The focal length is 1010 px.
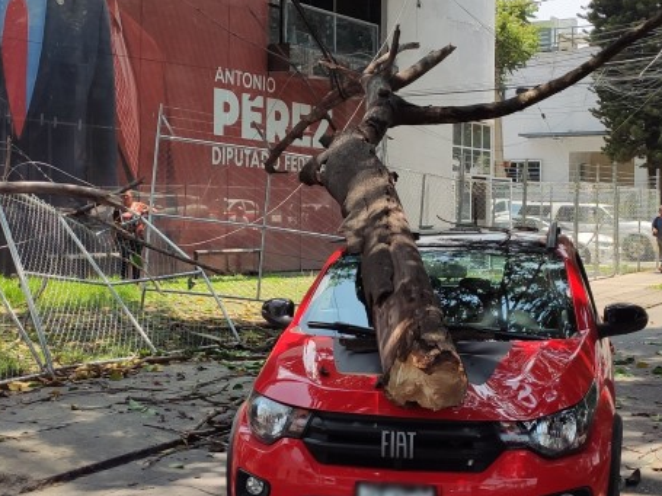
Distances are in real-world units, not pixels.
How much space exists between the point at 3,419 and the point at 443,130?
22583mm

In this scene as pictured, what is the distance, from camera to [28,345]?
9.91 meters

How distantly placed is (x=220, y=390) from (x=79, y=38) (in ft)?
33.6

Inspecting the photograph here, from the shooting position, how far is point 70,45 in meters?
17.6

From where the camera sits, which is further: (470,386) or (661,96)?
(661,96)

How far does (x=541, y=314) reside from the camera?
535cm

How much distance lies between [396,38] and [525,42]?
38.7 metres

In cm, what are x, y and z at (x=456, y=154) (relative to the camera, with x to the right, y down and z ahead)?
(378, -282, 3082)

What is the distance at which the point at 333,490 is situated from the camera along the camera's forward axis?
4058 millimetres

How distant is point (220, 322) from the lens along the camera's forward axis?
1383 centimetres

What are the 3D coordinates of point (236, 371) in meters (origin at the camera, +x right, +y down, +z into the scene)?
(-0.99, 1.30, 10.55)

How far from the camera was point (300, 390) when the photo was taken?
14.4 ft

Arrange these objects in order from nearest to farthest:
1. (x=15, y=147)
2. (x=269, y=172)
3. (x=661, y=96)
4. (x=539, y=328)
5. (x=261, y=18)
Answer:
(x=539, y=328) → (x=269, y=172) → (x=15, y=147) → (x=261, y=18) → (x=661, y=96)

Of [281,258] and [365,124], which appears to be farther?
[281,258]

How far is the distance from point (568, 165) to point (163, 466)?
1968 inches

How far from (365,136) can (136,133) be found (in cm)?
1224

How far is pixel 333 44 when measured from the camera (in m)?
24.2

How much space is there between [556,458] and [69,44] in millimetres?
15209

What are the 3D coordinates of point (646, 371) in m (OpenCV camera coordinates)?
(3.50, 1.37, 11.38)

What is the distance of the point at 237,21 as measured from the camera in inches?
863

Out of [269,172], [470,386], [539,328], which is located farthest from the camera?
[269,172]

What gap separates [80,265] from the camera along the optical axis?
1146cm

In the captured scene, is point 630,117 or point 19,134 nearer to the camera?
point 19,134
